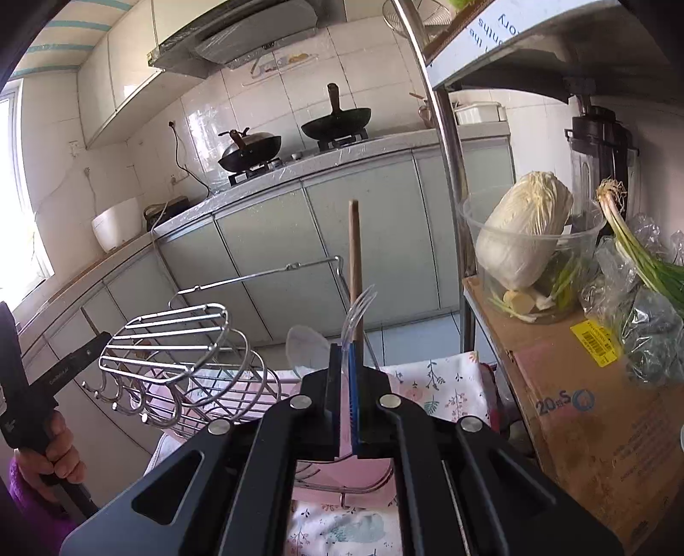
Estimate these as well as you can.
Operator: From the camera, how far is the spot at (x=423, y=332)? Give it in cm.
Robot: 110.3 centimeters
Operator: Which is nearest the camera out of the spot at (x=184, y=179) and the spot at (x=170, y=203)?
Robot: The spot at (x=170, y=203)
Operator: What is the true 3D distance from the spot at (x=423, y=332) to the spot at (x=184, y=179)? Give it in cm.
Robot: 169.2 centimeters
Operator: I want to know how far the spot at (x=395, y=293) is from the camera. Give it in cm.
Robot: 107.8 centimeters
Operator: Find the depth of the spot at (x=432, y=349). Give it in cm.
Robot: 101.4 centimeters
